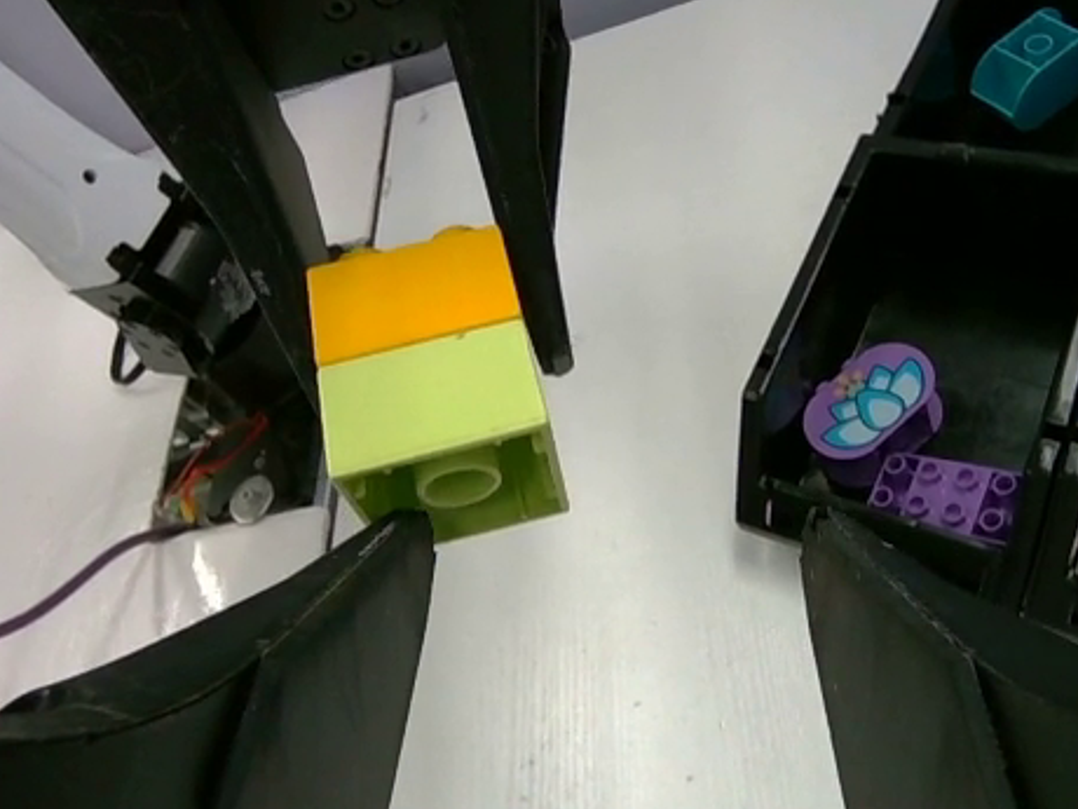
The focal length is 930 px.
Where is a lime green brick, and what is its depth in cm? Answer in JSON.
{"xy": [437, 425], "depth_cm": 13.0}
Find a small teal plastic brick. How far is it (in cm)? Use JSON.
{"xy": [1046, 62], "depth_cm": 45.9}
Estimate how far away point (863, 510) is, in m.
0.376
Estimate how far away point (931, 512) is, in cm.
38.0
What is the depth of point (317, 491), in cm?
53.3
